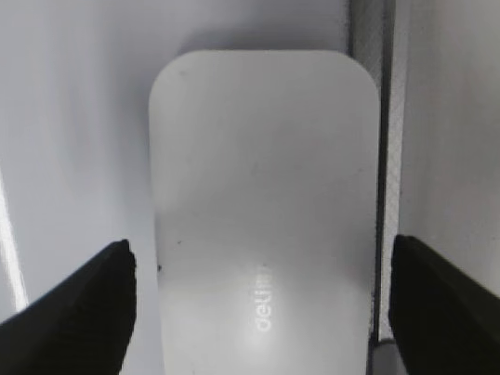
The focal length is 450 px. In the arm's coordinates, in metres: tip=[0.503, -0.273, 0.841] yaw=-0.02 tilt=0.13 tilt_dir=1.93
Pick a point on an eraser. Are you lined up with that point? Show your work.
Eraser: pixel (264, 217)
Where the gripper would land: (262, 246)
Error right in the picture ≈ 0.001 m
Error up in the picture ≈ 0.008 m
Picture right, in the arm's axes = (cos(yaw), sin(yaw)) = (cos(-0.02), sin(-0.02)) = (1.000, -0.020)
Picture up, in the arm's axes = (-sin(yaw), cos(yaw)) = (0.020, 1.000)
Move = error right · picture right + error up · picture up = 0.001 · (1.000, -0.020) + 0.008 · (0.020, 1.000) = (0.001, 0.008) m
Target = tip + move = (0.503, -0.273) + (0.001, 0.008) = (0.504, -0.265) m
Length of the move = √(0.001² + 0.008²) = 0.008 m
Lined up (within 0.02 m)? 0.008 < 0.02, so yes
